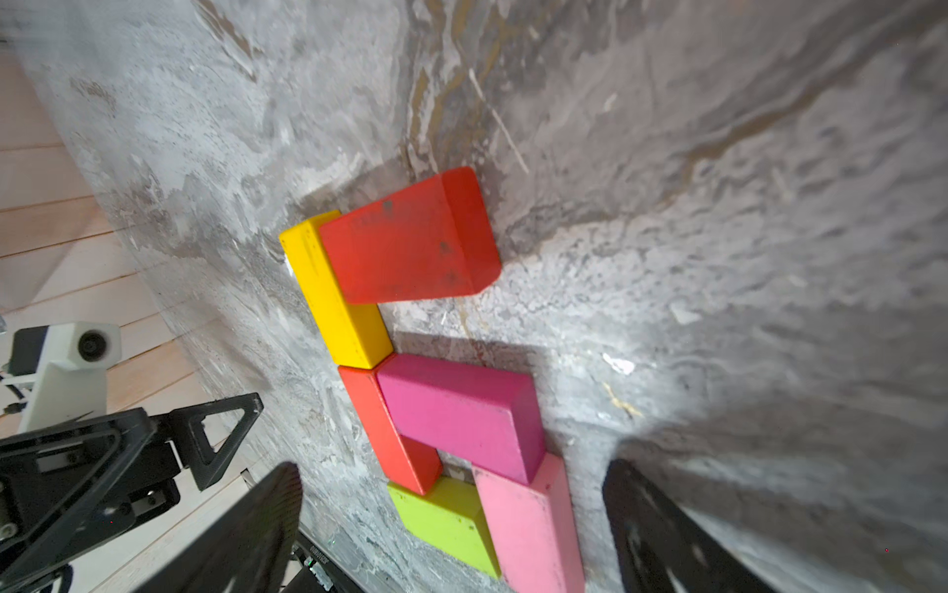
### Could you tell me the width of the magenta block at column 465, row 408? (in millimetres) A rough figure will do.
33 millimetres

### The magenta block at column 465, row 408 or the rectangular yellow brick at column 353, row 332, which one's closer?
the magenta block

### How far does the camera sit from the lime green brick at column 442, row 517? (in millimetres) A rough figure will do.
148 millimetres

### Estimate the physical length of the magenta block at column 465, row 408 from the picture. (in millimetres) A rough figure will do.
65 millimetres

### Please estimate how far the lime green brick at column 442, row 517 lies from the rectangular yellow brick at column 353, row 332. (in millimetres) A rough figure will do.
88 millimetres

